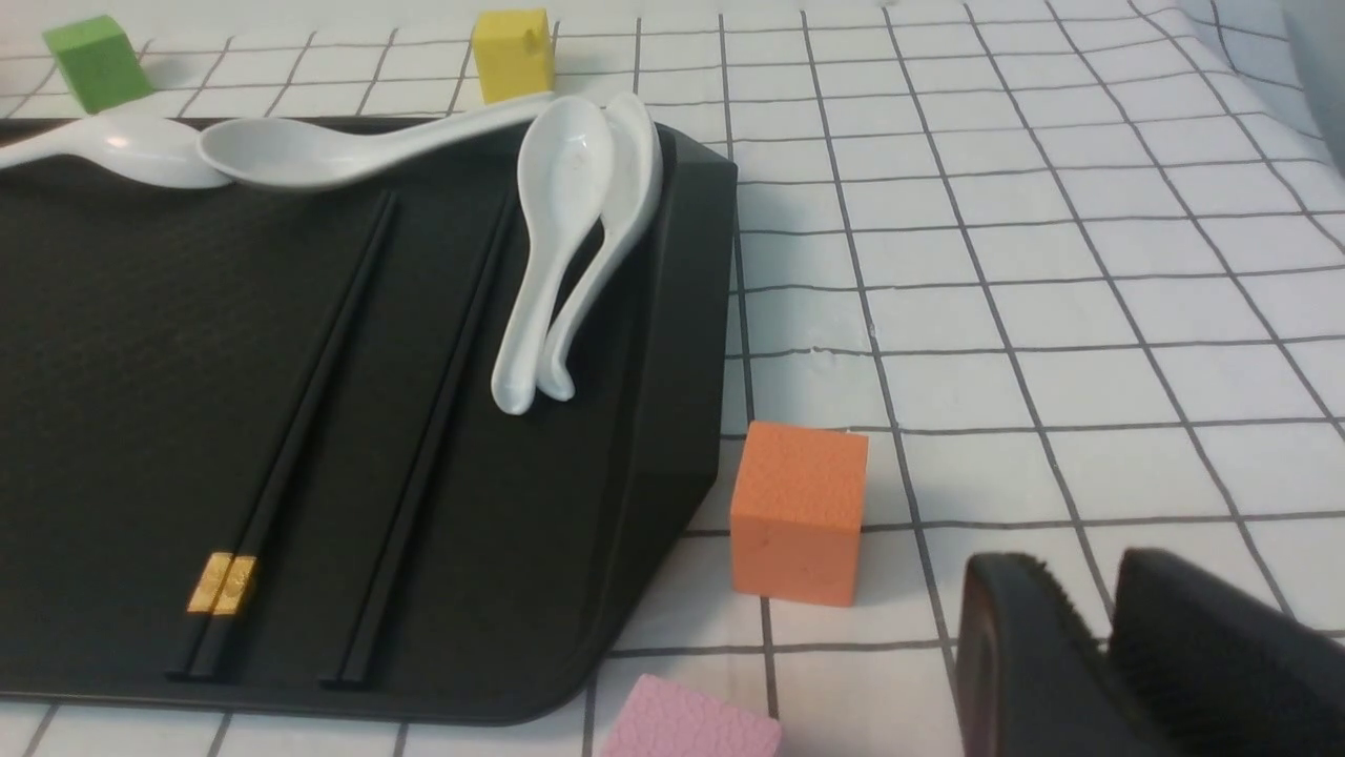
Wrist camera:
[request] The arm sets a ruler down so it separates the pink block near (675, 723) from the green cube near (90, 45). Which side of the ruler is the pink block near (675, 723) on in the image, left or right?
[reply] right
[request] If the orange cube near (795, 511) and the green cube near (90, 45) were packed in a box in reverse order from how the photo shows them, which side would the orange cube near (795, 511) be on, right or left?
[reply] left
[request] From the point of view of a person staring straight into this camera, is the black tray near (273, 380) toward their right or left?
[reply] right
